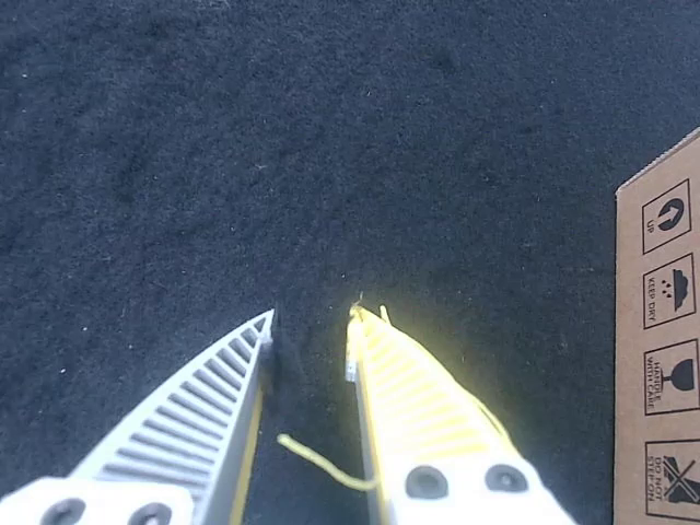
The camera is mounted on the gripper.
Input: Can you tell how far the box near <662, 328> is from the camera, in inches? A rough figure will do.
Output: 7in
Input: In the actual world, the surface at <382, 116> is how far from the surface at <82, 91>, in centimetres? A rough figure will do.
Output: 12cm
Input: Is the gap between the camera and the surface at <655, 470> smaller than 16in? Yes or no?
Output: Yes
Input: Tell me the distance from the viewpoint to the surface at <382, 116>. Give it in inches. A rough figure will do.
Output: 9in
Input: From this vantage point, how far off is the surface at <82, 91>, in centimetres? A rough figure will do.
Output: 20cm
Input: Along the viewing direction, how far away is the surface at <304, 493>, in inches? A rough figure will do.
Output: 6in
